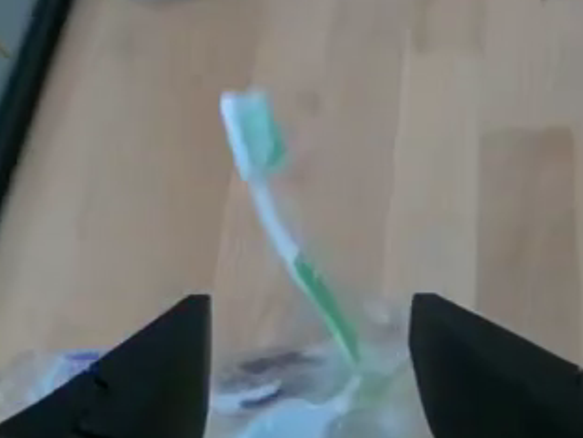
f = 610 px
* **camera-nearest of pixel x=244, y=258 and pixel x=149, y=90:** pixel x=244, y=258
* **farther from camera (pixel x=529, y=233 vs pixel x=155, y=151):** pixel x=155, y=151
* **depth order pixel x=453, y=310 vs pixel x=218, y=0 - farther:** pixel x=218, y=0
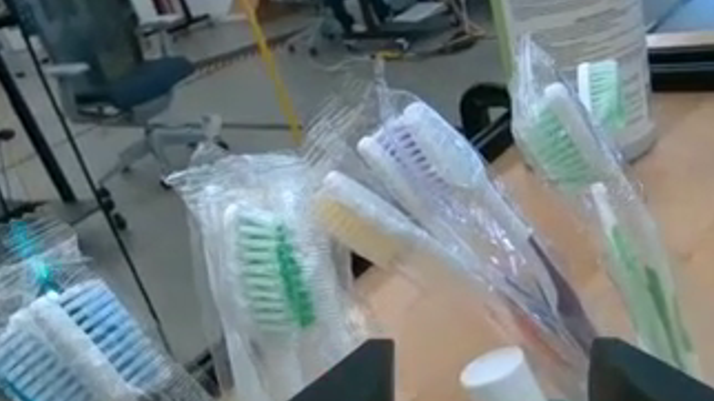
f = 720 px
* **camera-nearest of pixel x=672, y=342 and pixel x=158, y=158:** pixel x=672, y=342
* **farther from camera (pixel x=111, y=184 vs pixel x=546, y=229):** pixel x=111, y=184
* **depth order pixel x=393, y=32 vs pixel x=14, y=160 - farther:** pixel x=393, y=32
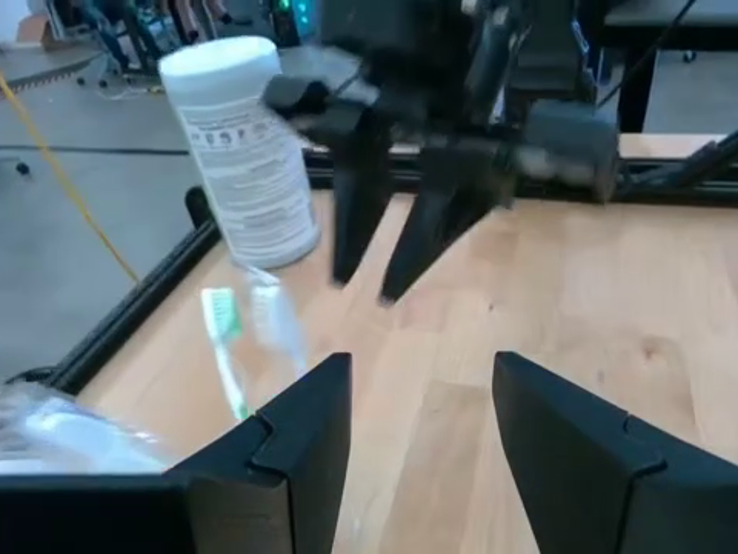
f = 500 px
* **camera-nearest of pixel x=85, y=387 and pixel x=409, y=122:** pixel x=409, y=122
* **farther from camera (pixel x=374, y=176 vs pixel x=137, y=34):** pixel x=137, y=34
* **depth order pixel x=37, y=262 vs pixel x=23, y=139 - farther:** pixel x=23, y=139
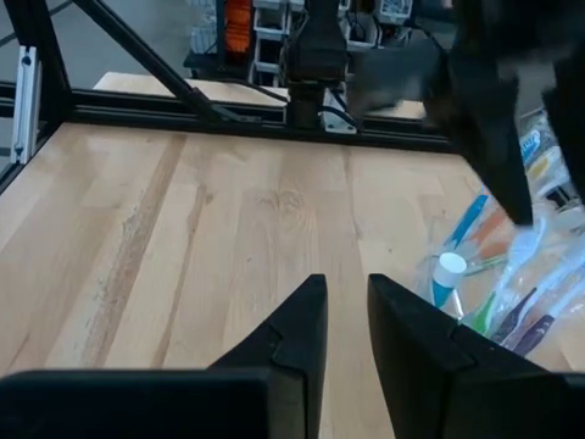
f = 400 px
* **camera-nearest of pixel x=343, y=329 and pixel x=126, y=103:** pixel x=343, y=329
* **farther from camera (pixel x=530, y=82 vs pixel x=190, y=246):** pixel x=190, y=246
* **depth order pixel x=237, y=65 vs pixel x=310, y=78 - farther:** pixel x=237, y=65
